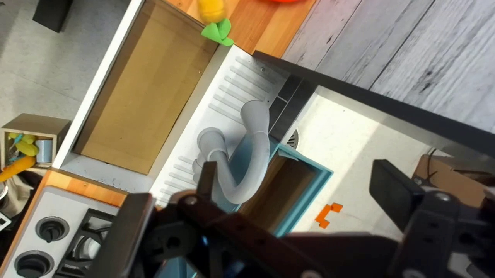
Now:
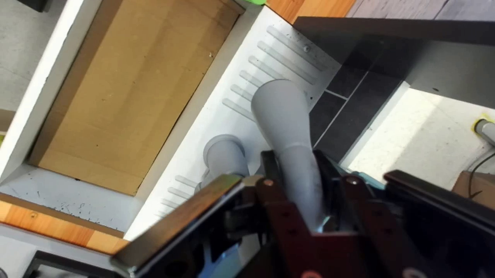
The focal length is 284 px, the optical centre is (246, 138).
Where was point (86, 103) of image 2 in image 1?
[114, 109]
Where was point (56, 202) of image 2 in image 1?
[98, 177]
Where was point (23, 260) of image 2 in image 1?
[80, 214]
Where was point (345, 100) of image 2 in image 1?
[286, 103]
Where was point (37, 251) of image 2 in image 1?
[88, 209]
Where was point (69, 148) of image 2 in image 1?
[101, 140]
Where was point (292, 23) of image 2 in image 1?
[252, 54]
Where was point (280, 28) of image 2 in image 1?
[244, 57]
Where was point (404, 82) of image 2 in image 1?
[314, 93]
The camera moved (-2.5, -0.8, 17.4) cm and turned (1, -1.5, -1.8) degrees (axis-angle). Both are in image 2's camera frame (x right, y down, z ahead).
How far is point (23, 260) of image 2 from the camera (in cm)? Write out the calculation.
In image 1: (80, 214)
Lens distortion: small
With the camera's turn undone = (80, 214) rotated by (-1, 1.5, 1.8) degrees = (87, 213)
Parallax in x = 87 − 23 = 64 px
Pixels from centre = 87 − 246 = -159 px
Depth = (focal length × move right − pixels from centre × move ahead) / parallax = (284 × (-2.5) − (-159) × 17.4) / 64 = (-710 − (-2766.6)) / 64 = 2056.6 / 64 = 32.1 cm
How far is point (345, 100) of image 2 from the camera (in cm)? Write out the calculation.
In image 1: (286, 103)
Lens distortion: small
With the camera's turn undone = (286, 103) rotated by (-1, 1.5, 1.8) degrees = (295, 109)
Parallax in x = 295 − 345 = -50 px
Pixels from centre = 295 − 246 = 49 px
Depth = (focal length × move right − pixels from centre × move ahead) / parallax = (284 × (-2.5) − 49 × 17.4) / (-50) = (-710 − 852.6) / (-50) = -1562.6 / (-50) = 31.3 cm
